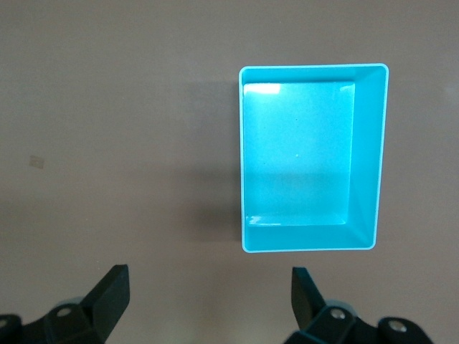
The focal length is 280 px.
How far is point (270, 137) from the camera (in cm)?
55.7
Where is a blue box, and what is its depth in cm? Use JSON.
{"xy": [313, 120], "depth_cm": 55.1}
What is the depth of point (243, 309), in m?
0.627
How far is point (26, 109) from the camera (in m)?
0.551
